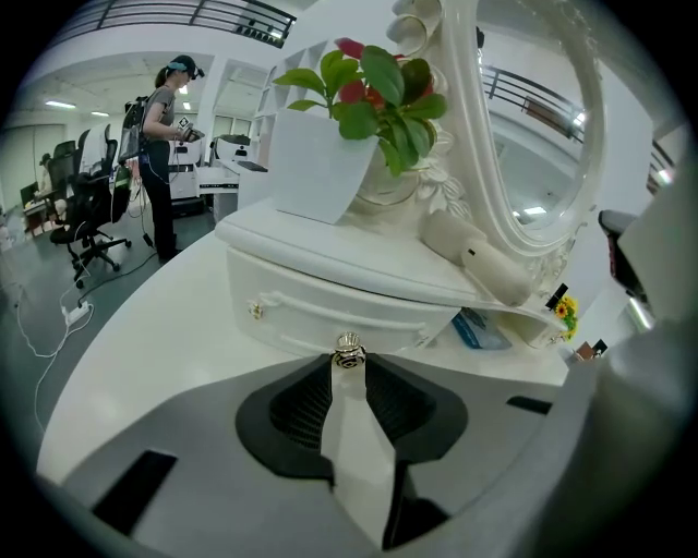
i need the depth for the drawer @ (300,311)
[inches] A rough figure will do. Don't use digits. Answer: Four inches.
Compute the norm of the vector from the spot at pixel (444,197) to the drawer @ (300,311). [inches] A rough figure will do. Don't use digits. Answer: Nine inches.
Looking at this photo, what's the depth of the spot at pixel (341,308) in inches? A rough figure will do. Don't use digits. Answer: Four inches.
